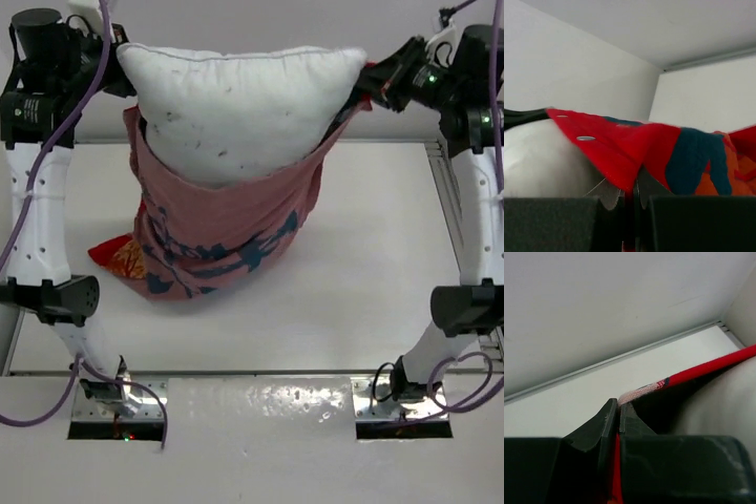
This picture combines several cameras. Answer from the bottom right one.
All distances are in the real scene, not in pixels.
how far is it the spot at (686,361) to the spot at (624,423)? 0.722 metres
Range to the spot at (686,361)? 0.779 metres
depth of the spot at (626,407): 0.124 metres
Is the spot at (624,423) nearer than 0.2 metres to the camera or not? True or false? true
